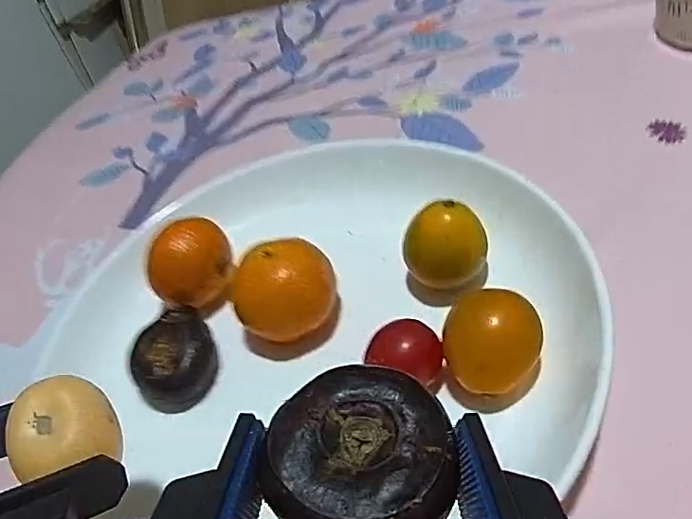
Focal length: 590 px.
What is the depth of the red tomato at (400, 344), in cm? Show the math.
Actual size ≈ 2.7 cm
Endpoints: (374, 335), (442, 360)
Size in pixels = sqrt((442 - 374)^2 + (360 - 335)^2) = 72 px
Distance from the camera = focal length * actual size / size in pixels = 590 * 2.7 / 72 = 22.1 cm
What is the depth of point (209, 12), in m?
1.37
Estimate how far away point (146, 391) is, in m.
0.25
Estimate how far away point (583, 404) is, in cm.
18.1
